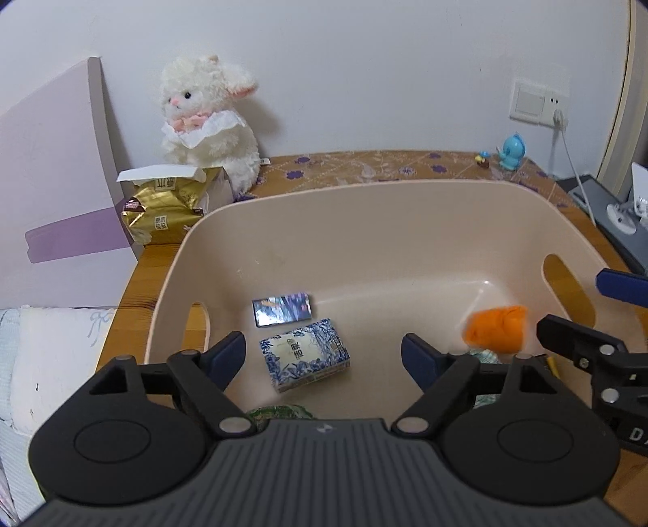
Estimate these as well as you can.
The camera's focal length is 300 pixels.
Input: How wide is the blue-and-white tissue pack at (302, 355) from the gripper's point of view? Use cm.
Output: I'd put it at 6.2 cm.
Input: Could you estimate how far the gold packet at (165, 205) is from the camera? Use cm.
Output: Maybe 35.3 cm.
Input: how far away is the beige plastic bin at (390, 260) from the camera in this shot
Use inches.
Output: Maybe 10.9 in.
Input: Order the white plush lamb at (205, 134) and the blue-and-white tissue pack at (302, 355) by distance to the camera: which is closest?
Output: The blue-and-white tissue pack is nearer the lens.
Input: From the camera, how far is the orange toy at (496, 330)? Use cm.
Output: The orange toy at (496, 330) sits about 22.2 cm away.
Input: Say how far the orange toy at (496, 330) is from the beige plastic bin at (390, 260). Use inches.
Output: 4.6 in or so.
